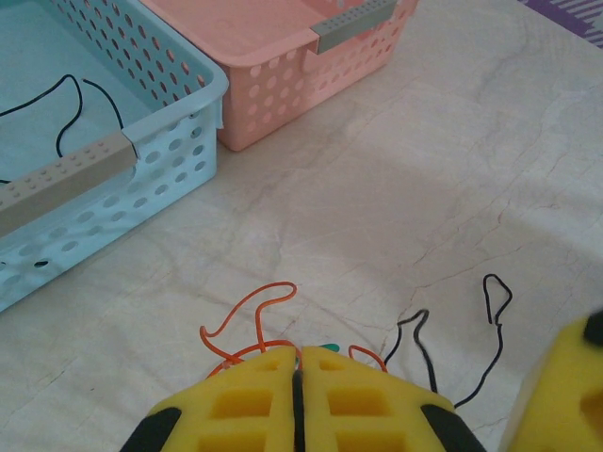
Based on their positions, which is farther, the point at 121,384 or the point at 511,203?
the point at 511,203

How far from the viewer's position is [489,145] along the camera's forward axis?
12.29 inches

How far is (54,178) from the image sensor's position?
15.0 centimetres

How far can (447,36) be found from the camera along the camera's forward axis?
394 millimetres

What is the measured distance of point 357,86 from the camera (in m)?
0.332

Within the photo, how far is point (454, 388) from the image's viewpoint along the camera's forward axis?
20.6 cm

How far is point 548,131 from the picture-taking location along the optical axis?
330mm

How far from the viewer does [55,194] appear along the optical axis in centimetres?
15.3

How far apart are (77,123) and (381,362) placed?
0.875ft

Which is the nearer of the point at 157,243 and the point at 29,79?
the point at 157,243

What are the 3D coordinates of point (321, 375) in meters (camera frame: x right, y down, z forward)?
(0.005, 0.030, 0.074)

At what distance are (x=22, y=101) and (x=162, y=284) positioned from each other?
191 mm

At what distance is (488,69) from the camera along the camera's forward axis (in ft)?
1.216

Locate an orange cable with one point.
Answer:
[252, 311]

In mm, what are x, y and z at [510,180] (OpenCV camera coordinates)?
(171, -38, 294)

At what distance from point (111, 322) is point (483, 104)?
13.76 inches

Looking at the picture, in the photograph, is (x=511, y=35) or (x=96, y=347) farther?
(x=511, y=35)

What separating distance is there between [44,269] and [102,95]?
15.7 cm

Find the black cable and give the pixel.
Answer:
(500, 341)
